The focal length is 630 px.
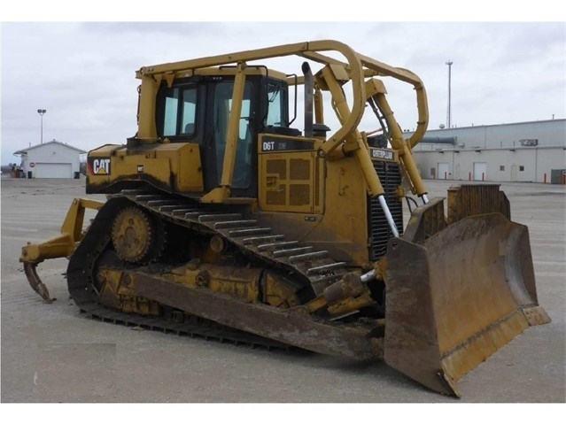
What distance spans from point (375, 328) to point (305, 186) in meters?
1.95

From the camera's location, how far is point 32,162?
2520 inches

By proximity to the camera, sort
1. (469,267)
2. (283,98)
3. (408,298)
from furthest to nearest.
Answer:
(283,98), (469,267), (408,298)

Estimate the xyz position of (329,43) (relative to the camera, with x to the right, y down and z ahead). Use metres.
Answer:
(0.45, -1.65, 6.22)

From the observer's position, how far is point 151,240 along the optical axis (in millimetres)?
7387

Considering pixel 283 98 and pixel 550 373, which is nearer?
pixel 550 373

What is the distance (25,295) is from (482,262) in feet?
20.5

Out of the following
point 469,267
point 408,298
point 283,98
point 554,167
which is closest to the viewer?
point 408,298

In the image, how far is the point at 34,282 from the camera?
28.5 ft

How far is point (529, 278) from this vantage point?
7527 millimetres

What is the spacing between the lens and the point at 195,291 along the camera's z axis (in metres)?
6.81

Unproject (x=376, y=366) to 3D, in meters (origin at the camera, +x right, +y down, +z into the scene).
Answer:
(0.87, 1.42, 5.85)

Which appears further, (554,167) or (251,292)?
(554,167)

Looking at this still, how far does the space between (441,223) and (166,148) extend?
3.55m

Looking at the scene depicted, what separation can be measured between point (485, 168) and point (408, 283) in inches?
1874

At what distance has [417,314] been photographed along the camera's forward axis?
5.14 m

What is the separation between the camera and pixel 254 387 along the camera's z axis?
207 inches

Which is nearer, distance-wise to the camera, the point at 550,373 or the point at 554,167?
the point at 550,373

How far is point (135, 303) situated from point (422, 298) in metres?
3.84

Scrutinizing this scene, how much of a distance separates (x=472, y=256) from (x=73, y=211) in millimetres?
5537

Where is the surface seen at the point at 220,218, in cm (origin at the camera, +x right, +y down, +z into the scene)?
(-70, 7, 707)

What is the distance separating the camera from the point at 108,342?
6.71 meters

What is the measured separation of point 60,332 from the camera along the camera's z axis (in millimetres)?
7055
